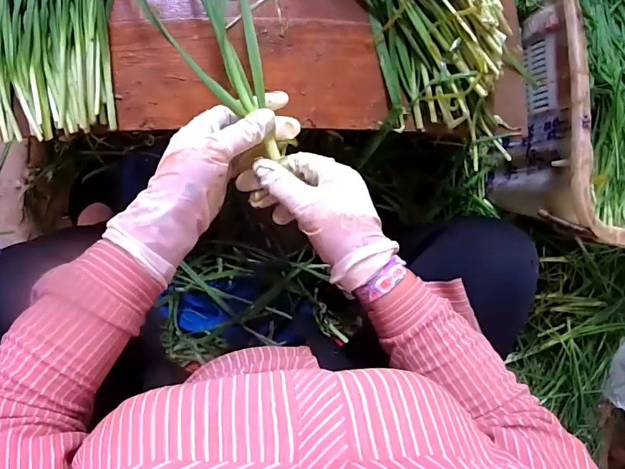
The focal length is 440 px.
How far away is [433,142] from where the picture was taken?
76.2cm

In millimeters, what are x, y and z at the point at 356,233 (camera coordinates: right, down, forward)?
(33, -1, 332)

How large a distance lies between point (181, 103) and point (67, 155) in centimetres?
41.5

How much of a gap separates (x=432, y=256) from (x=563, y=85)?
36.7cm

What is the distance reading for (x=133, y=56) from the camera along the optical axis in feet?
1.308

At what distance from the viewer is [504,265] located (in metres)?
0.392

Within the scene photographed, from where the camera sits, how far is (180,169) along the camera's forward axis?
0.310m

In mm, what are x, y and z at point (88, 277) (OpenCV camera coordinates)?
(-155, 32, 279)

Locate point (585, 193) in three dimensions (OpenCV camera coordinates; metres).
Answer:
(0.374, -0.048, 0.513)

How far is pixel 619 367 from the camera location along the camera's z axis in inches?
36.11

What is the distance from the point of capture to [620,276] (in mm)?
892

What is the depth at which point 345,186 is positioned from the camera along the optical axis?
35.5 cm

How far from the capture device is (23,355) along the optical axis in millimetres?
245

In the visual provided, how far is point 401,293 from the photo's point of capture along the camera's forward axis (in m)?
0.336
